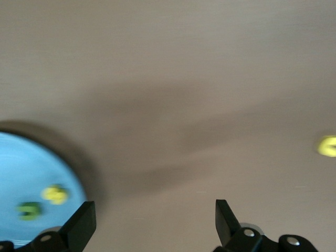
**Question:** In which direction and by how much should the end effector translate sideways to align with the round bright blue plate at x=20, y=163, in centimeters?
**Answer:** left: 17.1 cm

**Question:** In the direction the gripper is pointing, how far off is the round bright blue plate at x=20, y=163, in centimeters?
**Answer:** approx. 8.3 cm

